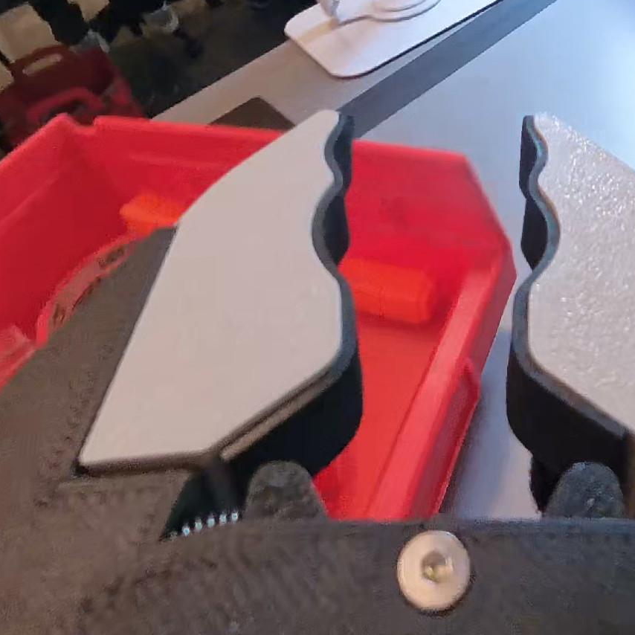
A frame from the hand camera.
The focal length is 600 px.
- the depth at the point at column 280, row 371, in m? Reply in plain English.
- The distance from the camera to the point at column 280, row 371 is 0.077 m.
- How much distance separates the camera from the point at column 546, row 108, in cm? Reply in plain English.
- Seen from the camera, the point at column 546, row 108 lies at a depth of 38.5 cm.
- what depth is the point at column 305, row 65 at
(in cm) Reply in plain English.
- In camera coordinates, the point at column 305, row 65 has a depth of 53.5 cm.
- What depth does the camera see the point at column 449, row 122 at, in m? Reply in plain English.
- The z-distance from the camera to the point at column 449, row 122 is 0.416 m.
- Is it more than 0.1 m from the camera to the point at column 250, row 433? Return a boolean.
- False
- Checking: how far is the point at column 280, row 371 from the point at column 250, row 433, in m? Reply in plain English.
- The point at column 250, row 433 lies at a distance from the point at column 280, row 371 of about 0.008 m.
